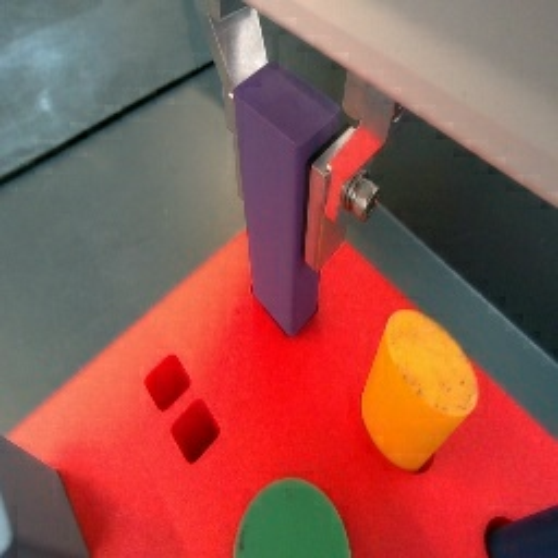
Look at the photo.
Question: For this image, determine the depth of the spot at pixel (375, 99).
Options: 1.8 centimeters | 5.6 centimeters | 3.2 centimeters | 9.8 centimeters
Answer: 9.8 centimeters

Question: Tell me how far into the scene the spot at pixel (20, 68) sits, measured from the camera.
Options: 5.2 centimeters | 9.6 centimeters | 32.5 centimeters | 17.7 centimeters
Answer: 32.5 centimeters

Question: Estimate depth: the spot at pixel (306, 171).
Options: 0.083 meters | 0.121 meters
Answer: 0.121 meters

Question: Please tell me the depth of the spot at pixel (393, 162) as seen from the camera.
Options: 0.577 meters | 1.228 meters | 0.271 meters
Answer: 0.271 meters

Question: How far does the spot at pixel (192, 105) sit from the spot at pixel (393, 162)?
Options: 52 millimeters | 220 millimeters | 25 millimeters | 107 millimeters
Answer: 220 millimeters

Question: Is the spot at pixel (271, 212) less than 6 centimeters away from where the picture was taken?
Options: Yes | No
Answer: No

